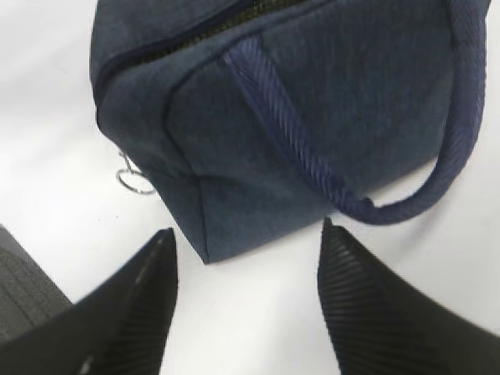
Would you say the zipper is left or right of the gripper? left
Estimate how much forward motion is left before the fingertips draw even with the zipper. Round it. 8 centimeters
up/down in my cam frame to face the looped handle at (252,69) up
Depth estimate for the looped handle at (252,69), please. Round it. 15 centimeters
In the wrist cam, what up/down offset separates the end effector's pointing axis from the zipper? Round it. up 5 centimeters
